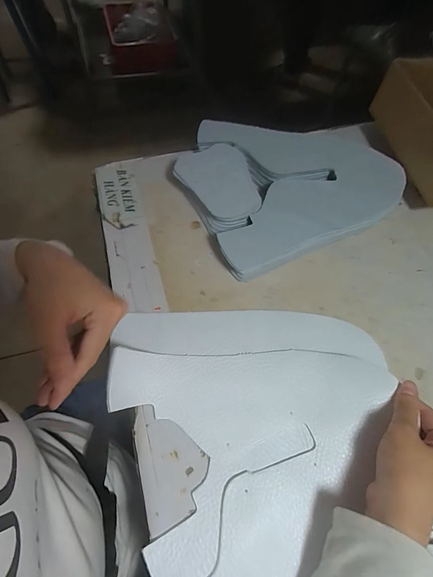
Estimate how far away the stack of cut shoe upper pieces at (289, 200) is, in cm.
42.5
